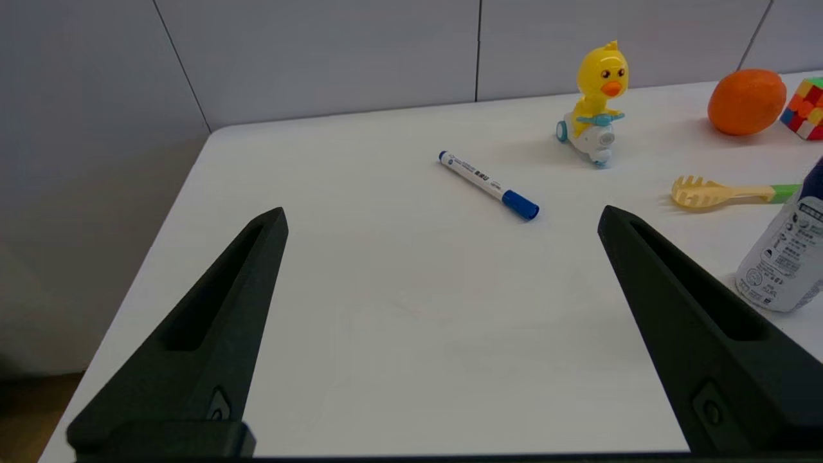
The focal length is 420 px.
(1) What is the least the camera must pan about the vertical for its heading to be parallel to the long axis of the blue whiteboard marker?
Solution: about 34 degrees
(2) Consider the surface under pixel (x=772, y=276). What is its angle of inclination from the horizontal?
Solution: about 87 degrees
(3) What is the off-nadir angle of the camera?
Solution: about 48 degrees
